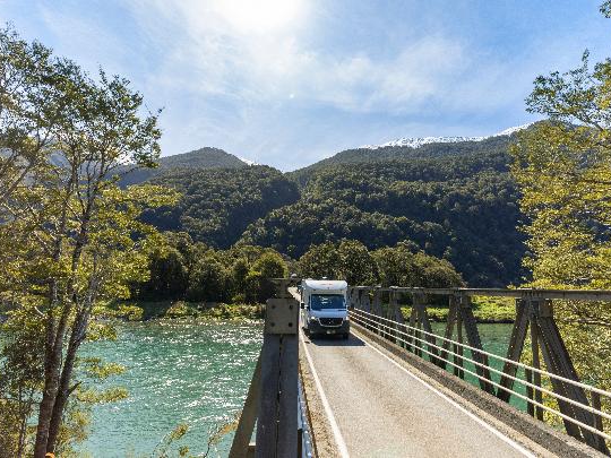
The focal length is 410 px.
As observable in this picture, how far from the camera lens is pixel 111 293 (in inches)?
756

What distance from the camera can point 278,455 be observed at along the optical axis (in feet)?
10.7

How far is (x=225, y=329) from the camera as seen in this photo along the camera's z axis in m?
69.9

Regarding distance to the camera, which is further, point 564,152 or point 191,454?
point 191,454

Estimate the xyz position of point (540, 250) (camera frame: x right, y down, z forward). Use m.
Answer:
(11.85, 1.09, 19.93)

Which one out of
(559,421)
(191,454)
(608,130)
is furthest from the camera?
(191,454)

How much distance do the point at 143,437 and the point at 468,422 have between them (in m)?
24.5

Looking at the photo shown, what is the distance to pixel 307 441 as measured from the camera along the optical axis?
19.9 feet

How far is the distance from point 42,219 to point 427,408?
1699cm

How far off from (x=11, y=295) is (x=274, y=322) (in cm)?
1716

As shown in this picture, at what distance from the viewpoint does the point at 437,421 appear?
860 cm

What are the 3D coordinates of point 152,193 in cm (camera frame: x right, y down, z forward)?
(-732, -168, 1991)

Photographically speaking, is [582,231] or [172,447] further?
[172,447]

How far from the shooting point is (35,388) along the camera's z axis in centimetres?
1922

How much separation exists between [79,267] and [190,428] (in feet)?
52.1

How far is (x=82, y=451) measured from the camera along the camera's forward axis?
24669 millimetres

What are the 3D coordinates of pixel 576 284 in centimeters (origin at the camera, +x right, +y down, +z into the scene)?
(1136, 232, 1650)

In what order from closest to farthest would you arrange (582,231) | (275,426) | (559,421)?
(275,426)
(582,231)
(559,421)

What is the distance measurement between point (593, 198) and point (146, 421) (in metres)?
30.0

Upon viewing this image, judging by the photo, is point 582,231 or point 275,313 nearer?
point 275,313

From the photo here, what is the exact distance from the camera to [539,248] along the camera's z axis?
20.3 metres

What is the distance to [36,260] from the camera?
17.0m

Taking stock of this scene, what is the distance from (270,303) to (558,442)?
21.1 ft
